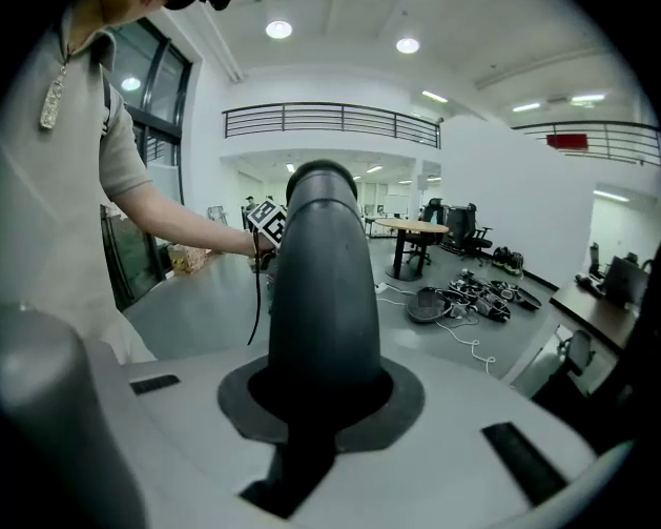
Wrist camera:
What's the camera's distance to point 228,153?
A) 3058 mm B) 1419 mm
A
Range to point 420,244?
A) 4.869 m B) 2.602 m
B
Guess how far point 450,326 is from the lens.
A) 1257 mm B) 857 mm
A
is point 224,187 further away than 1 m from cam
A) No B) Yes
B
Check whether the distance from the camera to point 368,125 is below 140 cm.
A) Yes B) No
B
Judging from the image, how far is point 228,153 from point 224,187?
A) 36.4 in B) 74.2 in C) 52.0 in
A
